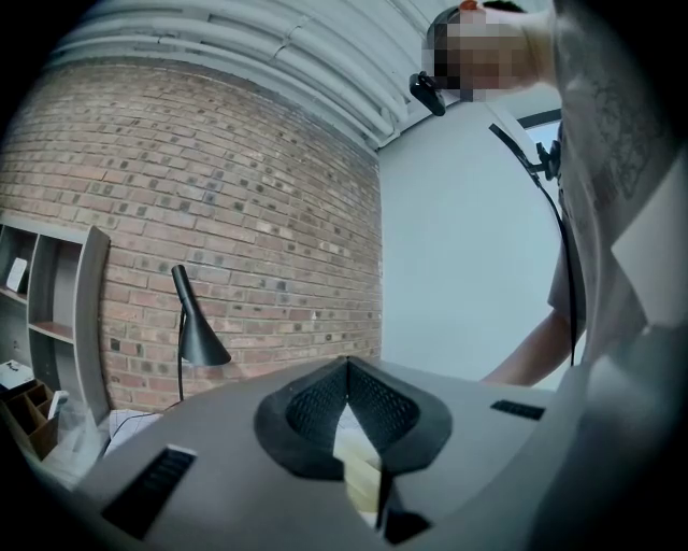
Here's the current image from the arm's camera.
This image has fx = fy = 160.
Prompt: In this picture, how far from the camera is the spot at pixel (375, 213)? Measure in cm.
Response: 120.5

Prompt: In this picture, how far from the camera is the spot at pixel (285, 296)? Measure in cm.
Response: 67.6

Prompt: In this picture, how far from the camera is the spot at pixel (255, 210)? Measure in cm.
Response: 62.6

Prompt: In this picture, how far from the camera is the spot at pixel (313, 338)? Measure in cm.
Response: 73.9

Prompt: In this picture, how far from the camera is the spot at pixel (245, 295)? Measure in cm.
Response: 57.0

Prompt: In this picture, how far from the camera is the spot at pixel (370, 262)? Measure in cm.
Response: 107.8

